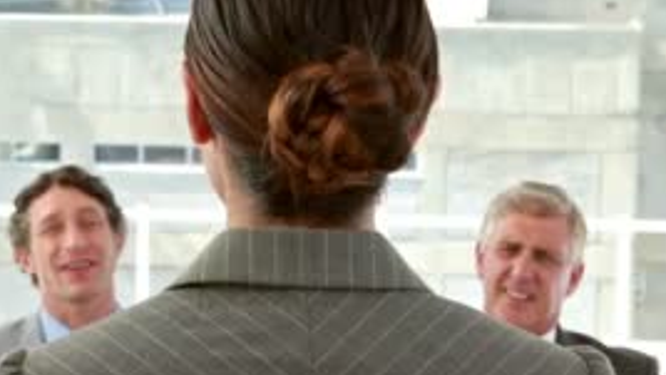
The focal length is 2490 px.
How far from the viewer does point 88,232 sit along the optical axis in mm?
4357

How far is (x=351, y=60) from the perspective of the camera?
45.9 inches

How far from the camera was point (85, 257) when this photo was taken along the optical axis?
4.31 m

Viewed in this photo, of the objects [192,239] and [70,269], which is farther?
[192,239]

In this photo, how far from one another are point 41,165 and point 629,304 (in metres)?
1.84

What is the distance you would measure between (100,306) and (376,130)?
3198mm

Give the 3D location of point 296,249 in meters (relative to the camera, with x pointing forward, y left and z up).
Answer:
(1.22, 0.02, -0.03)

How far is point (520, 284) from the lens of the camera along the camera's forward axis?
13.9ft

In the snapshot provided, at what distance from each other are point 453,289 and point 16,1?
161 centimetres

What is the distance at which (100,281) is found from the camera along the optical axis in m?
4.32

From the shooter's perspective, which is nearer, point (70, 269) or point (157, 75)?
point (70, 269)

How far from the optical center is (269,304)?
4.00ft

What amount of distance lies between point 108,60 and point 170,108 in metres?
0.24

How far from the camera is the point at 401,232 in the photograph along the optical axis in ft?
24.8

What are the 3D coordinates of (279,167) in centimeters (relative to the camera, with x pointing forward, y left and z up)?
(120, 3, 1)

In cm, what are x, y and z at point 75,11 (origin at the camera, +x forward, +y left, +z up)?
(752, 78, 54)

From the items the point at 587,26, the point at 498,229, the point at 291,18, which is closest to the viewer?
the point at 291,18

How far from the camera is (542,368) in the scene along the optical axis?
124 centimetres

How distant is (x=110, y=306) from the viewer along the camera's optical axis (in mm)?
4359

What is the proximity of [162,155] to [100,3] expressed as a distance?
50 centimetres

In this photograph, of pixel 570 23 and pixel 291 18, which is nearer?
pixel 291 18

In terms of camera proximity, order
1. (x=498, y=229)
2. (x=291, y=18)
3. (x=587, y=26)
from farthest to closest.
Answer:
(x=587, y=26) → (x=498, y=229) → (x=291, y=18)

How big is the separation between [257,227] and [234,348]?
6 centimetres
